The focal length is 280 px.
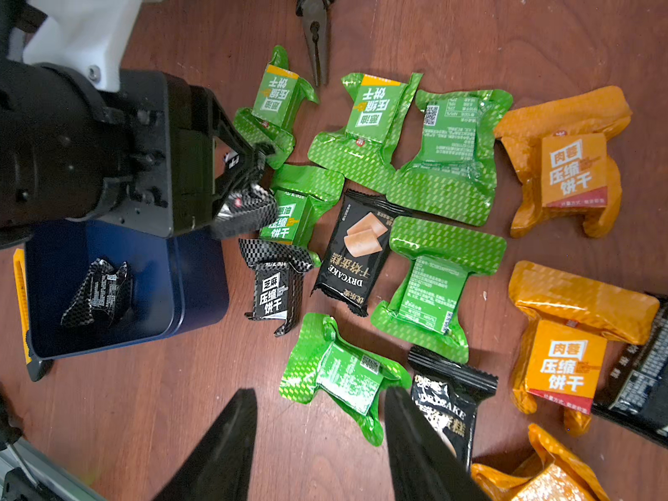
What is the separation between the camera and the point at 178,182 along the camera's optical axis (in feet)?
0.434

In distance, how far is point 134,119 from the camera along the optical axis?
0.127 meters

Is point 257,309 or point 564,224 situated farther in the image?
point 257,309

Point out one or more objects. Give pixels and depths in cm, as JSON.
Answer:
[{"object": "checkered black packet", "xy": [242, 208], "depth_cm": 21.7}, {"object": "storage box", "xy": [200, 277], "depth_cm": 22.7}, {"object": "bench", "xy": [151, 412], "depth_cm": 28.5}]

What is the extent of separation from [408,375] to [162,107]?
0.655ft

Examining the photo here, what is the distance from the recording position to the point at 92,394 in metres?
0.316

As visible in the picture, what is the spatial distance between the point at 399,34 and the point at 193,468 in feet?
0.888

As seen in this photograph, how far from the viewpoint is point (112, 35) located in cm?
11.8

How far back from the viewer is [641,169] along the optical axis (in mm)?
173

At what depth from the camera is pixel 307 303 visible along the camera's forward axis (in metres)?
0.233

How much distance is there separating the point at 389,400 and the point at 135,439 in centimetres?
33.2

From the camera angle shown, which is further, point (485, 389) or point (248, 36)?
point (248, 36)

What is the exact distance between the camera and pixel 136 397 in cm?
29.3

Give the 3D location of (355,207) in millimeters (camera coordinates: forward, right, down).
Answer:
(212, 16, -30)

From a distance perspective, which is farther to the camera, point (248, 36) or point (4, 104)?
point (248, 36)

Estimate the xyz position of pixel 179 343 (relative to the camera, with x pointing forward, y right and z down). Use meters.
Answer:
(0.276, -0.154, 0.086)

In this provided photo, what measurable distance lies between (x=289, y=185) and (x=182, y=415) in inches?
9.18

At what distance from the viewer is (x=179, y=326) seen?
0.206 m
